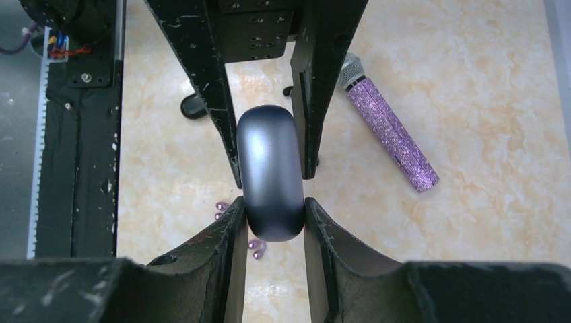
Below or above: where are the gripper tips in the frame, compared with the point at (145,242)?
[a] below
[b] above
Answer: b
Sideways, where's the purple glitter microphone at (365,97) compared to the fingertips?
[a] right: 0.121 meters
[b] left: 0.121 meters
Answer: a
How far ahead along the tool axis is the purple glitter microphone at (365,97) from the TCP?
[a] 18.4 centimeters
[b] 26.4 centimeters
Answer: b
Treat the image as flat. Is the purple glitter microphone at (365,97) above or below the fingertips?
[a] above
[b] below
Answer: a
